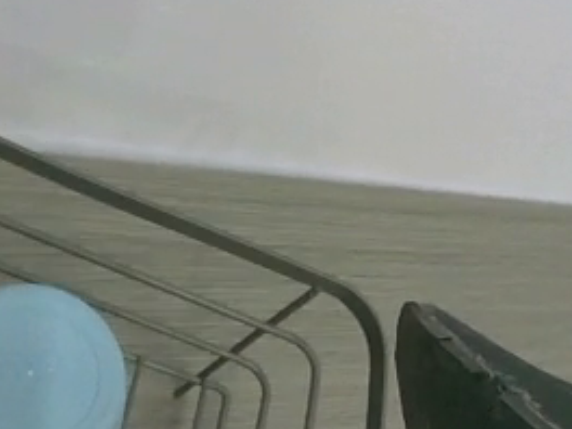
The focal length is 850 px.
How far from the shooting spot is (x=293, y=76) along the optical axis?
15.43 inches

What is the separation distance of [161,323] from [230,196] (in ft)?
0.270

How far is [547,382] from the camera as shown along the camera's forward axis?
0.350ft

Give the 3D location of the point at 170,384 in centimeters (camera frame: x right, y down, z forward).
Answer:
(-5.2, 7.6, 37.6)

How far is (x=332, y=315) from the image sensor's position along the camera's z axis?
1.423 feet

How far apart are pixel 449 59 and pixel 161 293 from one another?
171mm

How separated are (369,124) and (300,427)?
15.6 centimetres

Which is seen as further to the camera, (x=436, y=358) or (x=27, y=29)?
(x=27, y=29)

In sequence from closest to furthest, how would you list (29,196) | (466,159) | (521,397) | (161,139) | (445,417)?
(521,397)
(445,417)
(29,196)
(161,139)
(466,159)

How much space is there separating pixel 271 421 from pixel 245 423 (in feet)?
0.044

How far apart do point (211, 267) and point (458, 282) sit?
0.151 metres

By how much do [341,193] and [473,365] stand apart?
1.182 feet

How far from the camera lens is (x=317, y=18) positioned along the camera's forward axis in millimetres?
355

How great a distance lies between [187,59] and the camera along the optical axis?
0.368m

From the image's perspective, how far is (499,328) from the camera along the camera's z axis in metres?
0.483

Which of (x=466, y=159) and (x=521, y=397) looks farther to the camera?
(x=466, y=159)

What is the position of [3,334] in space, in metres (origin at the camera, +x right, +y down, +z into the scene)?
(-0.076, 0.032, 0.224)

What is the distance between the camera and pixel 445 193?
20.14 inches

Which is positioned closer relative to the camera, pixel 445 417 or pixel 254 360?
pixel 445 417

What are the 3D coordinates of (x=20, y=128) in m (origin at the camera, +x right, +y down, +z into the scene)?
(-0.125, -0.040, 0.391)

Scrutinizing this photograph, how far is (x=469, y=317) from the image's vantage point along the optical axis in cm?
47.6

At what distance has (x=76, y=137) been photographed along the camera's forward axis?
1.325ft

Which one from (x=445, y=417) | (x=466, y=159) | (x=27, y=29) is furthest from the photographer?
(x=466, y=159)
